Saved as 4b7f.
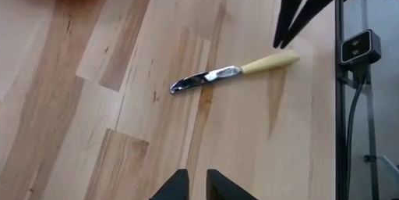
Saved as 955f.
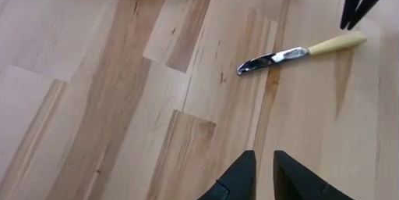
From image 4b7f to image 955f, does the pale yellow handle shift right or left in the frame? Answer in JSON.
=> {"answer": "right"}
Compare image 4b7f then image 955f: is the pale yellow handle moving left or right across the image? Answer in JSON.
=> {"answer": "right"}
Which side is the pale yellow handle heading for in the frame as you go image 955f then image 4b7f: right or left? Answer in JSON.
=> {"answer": "left"}
